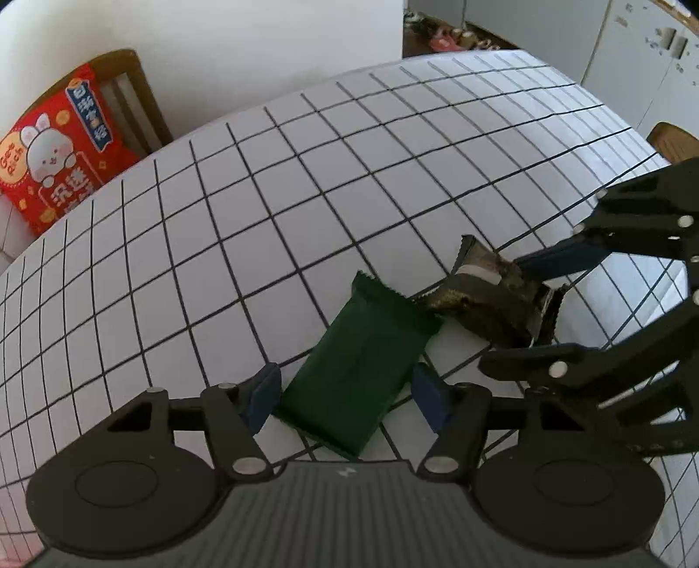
At what distance from the camera does the checked tablecloth at x=349, y=174 appear (millimeters)? Leave out the unit.
Answer:
220
More than 100 millimetres between the camera and the spot at pixel x=479, y=153? Return a boolean.
Answer:
true
Judging by depth only, is the dark green snack packet at x=362, y=358 nearer to the viewer than the spot at pixel x=509, y=213? Return a boolean.
Answer:
true
What distance separates the spot at pixel x=371, y=303 from the camera (millimeters)? Leave out the unit.
Answer:
169
How do the black packet at x=493, y=301 and the spot at pixel x=354, y=107 compare, which is closer to the camera?
Answer:
black packet at x=493, y=301
Depth estimate for the spot at pixel x=392, y=126, please. Use millimeters. Leave out the unit.
Answer:
242
depth from camera for the spot at pixel x=331, y=317
Use millimeters. Leave out the unit.
Answer:
178
